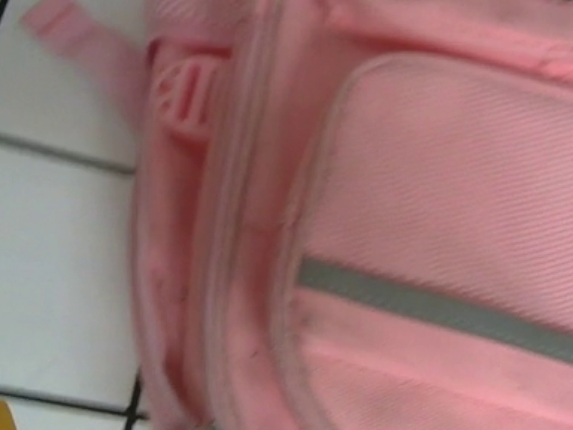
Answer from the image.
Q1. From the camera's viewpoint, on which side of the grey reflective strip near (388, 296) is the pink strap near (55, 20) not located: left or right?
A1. right

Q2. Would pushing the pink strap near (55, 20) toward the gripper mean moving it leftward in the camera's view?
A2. no

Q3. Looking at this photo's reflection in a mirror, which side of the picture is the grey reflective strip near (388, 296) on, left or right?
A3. left

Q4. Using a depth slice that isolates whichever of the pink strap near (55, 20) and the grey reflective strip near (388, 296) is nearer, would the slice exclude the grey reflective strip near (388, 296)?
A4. no

